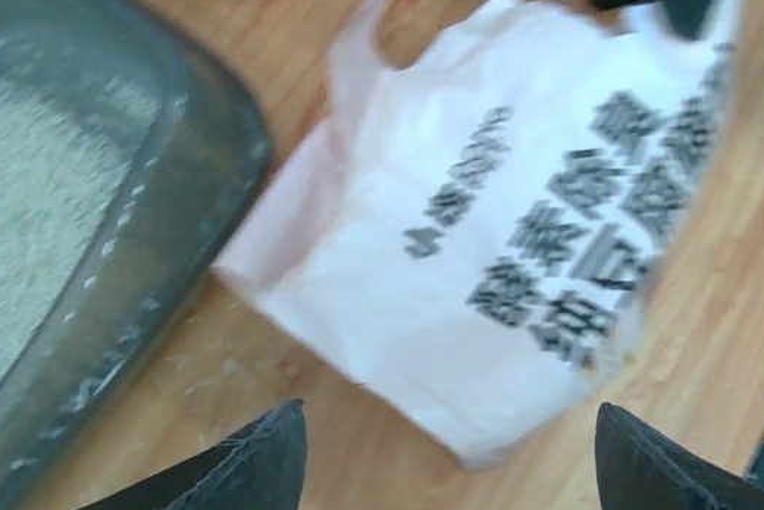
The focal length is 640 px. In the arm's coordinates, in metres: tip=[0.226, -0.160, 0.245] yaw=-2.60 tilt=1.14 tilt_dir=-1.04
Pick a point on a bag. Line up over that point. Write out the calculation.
Bag: at (454, 237)
Where the gripper would land: (442, 449)
Error right in the image ~ 0.004 m
Error up in the image ~ 0.078 m
Image right, in the arm's axes = (cos(yaw), sin(yaw)) = (cos(-2.60), sin(-2.60)) = (-0.857, -0.516)
Image up, in the arm's axes = (-sin(yaw), cos(yaw)) = (0.516, -0.857)
Move = error right * image right + error up * image up = 0.004 * (-0.857, -0.516) + 0.078 * (0.516, -0.857) = (0.037, -0.069) m
Target = tip + move = (0.226, -0.160) + (0.037, -0.069) = (0.263, -0.229) m
Distance to move = sqrt(0.037**2 + (-0.069)**2) = 0.078 m
Lined up already (within 0.02 m)? 0.078 >= 0.02, so no
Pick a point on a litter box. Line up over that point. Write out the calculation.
Litter box: at (47, 144)
Where the gripper would land: (442, 449)
Error right in the image ~ -0.254 m
Error up in the image ~ 0.202 m
Image right, in the arm's axes = (cos(yaw), sin(yaw)) = (cos(-2.60), sin(-2.60)) = (-0.857, -0.516)
Image up, in the arm's axes = (-sin(yaw), cos(yaw)) = (0.516, -0.857)
Move = error right * image right + error up * image up = -0.254 * (-0.857, -0.516) + 0.202 * (0.516, -0.857) = (0.322, -0.042) m
Target = tip + move = (0.226, -0.160) + (0.322, -0.042) = (0.548, -0.202) m
Distance to move = sqrt(0.322**2 + (-0.042)**2) = 0.325 m
Lined up already (within 0.02 m)? 0.325 >= 0.02, so no
